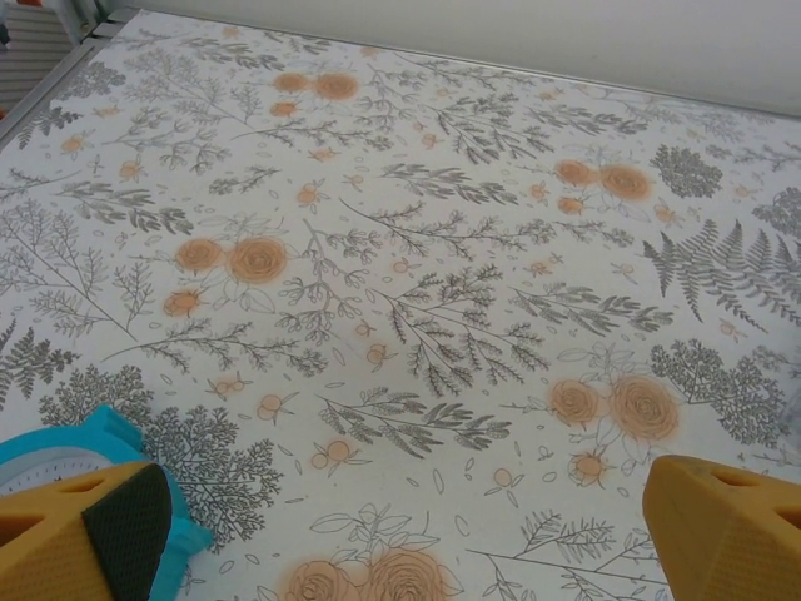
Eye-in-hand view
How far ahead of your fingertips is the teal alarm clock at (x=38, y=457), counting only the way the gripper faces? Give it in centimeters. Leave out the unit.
10.2
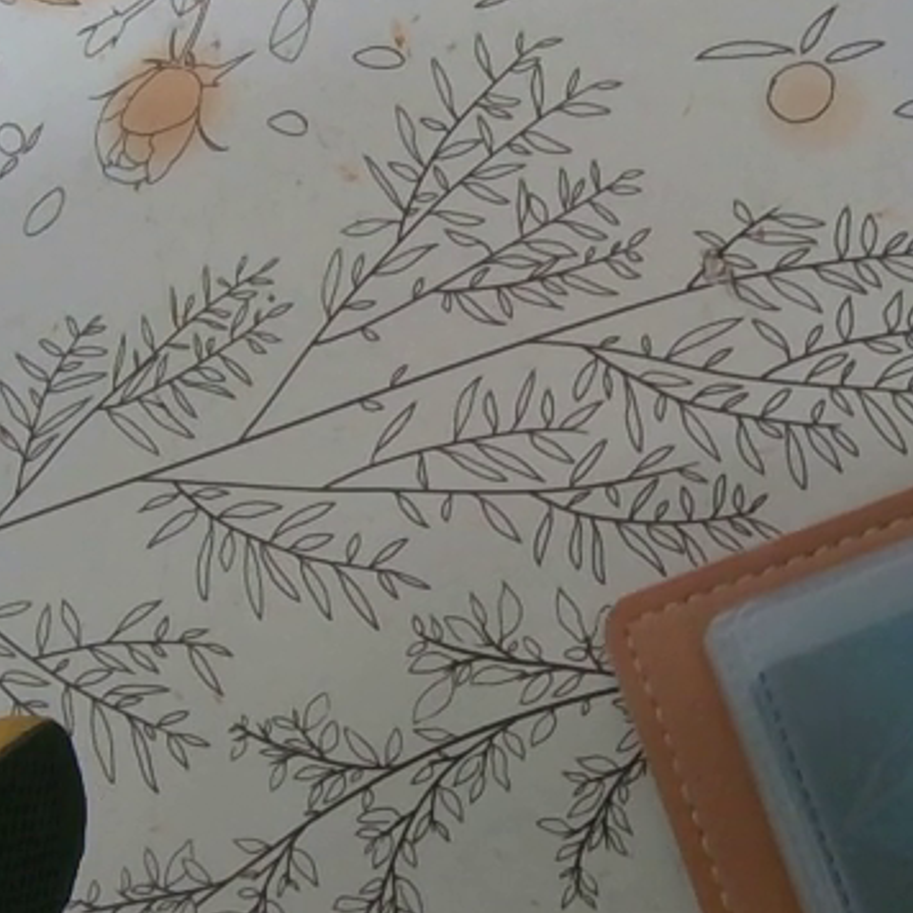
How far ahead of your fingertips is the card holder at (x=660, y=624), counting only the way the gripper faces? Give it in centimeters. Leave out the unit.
2.7
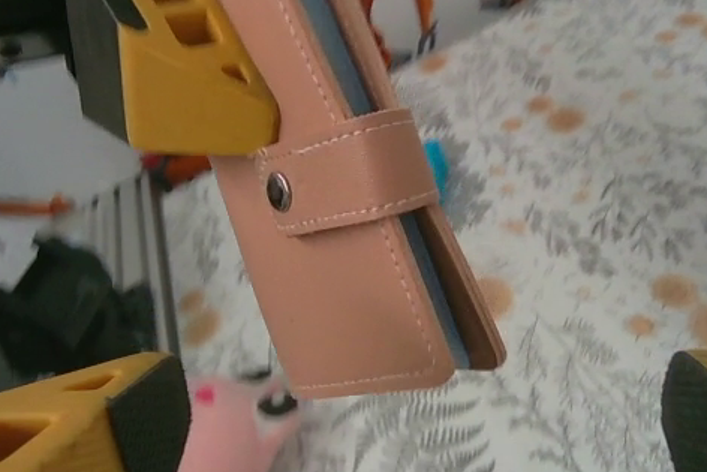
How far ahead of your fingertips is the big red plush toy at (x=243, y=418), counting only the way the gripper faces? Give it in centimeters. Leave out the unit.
20.4
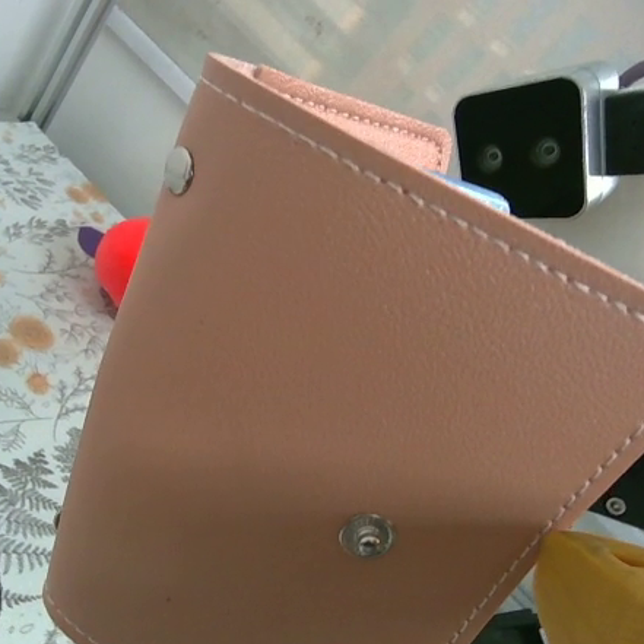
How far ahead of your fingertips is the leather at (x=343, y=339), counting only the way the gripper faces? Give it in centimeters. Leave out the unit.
0.7
